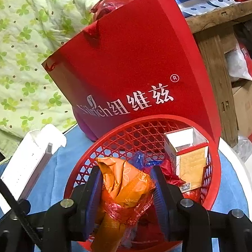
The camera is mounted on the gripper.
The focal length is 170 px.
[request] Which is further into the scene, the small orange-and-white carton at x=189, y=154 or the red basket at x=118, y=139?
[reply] Of the small orange-and-white carton at x=189, y=154 and the red basket at x=118, y=139, the camera is farther from the red basket.
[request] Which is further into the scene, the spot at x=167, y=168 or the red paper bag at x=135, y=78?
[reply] Of the spot at x=167, y=168 and the red paper bag at x=135, y=78, the camera is farther from the red paper bag at x=135, y=78.
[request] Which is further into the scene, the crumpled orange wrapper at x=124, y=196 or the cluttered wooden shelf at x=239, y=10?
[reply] Of the crumpled orange wrapper at x=124, y=196 and the cluttered wooden shelf at x=239, y=10, the camera is farther from the cluttered wooden shelf.
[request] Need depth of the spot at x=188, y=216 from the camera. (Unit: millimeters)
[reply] The distance between the lens and the spot at x=188, y=216 is 69 mm.
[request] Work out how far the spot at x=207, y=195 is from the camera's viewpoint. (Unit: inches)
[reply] Seen from the camera, the spot at x=207, y=195 lies at a depth of 6.2 in.
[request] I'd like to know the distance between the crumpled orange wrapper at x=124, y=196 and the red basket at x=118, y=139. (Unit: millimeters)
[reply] The actual distance between the crumpled orange wrapper at x=124, y=196 and the red basket at x=118, y=139 is close to 231 mm.
